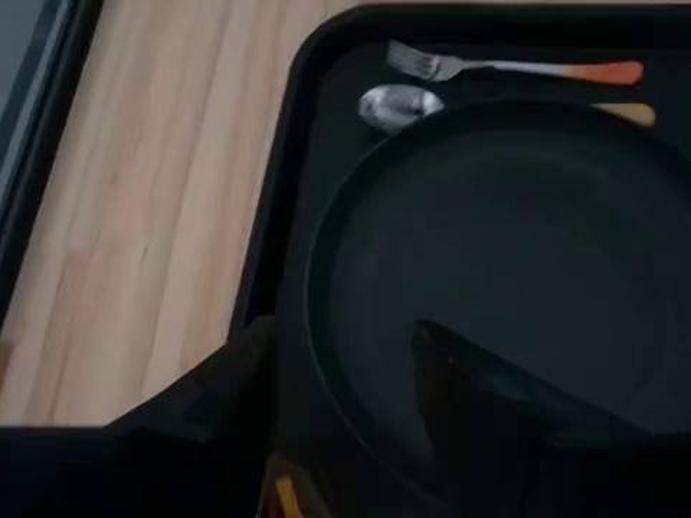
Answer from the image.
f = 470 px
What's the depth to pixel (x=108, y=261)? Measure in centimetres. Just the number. 35.3
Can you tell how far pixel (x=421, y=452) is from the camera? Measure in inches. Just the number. 10.5
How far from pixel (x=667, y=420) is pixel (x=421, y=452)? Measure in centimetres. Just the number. 13.3
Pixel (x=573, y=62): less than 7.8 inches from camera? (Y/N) N.
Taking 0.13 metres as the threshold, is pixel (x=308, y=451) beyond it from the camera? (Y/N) Y.
